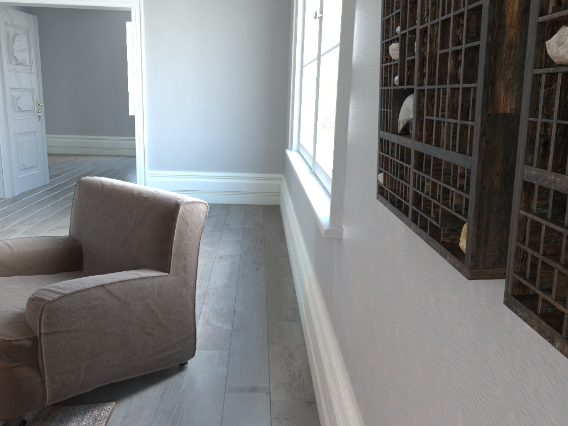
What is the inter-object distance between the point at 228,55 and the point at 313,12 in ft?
5.34

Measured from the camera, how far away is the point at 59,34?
8.92 meters

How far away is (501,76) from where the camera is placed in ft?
1.73

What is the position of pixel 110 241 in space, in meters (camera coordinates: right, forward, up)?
(-0.79, 2.23, -0.14)

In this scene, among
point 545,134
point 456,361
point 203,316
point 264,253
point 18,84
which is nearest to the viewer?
point 545,134

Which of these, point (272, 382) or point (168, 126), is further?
point (168, 126)

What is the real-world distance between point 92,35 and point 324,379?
8.85 metres

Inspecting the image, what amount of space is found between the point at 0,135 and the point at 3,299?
4232mm

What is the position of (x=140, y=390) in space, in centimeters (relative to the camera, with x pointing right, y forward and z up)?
(-60, 207, -76)

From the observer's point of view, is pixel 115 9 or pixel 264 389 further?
pixel 115 9

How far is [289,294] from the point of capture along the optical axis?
3.13 meters

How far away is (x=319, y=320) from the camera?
2.10 meters

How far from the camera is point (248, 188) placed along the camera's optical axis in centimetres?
560

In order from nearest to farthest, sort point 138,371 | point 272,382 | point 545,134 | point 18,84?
point 545,134
point 138,371
point 272,382
point 18,84

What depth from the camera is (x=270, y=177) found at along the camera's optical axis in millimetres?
5607

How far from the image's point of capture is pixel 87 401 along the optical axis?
1987 millimetres

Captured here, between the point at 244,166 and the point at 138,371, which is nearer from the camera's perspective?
the point at 138,371

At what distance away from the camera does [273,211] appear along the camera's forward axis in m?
5.36

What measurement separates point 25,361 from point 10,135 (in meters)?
4.72

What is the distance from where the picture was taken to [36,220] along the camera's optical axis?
4641 mm

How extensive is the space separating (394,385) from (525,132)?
0.77 metres

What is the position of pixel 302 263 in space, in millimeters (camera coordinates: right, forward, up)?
(110, 2917, -317)

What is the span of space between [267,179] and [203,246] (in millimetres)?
1752
